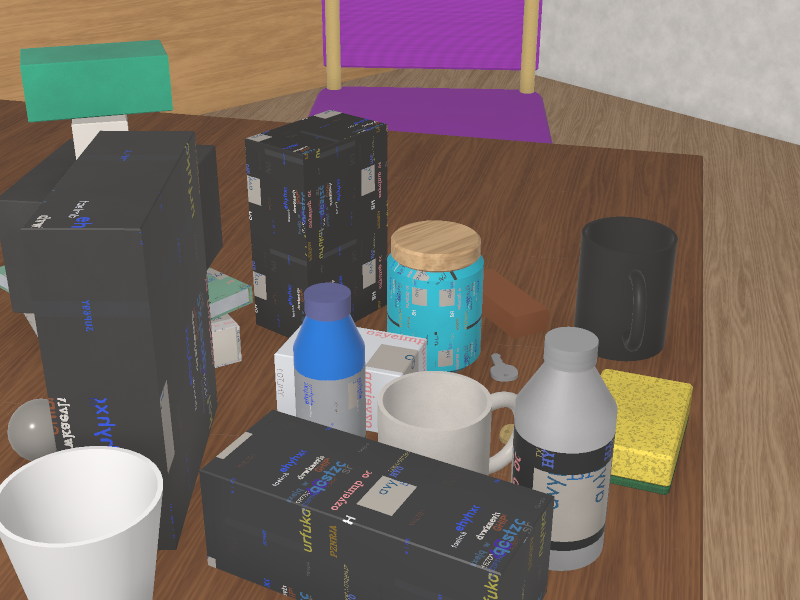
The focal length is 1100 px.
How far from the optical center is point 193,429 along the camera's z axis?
0.723 m

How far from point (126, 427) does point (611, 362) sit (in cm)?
41.1

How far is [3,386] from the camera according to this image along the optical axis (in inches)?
33.16

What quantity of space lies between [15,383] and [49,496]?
24.7cm

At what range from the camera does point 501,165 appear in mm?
1295

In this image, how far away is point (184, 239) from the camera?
2.264 ft

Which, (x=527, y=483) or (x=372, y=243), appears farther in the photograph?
(x=372, y=243)

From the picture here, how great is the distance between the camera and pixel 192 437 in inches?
28.32

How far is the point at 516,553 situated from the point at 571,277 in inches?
19.33

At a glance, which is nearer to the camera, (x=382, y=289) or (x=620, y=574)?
(x=620, y=574)

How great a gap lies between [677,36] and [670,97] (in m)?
0.200

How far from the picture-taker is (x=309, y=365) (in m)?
0.703

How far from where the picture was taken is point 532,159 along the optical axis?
1.315 metres

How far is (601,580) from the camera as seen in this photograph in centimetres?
64.7

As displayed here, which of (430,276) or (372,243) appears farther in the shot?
(372,243)

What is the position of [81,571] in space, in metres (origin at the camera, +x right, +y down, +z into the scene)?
(-0.163, 0.139, 0.563)

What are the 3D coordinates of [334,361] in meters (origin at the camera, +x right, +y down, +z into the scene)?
(-0.042, 0.039, 0.699)
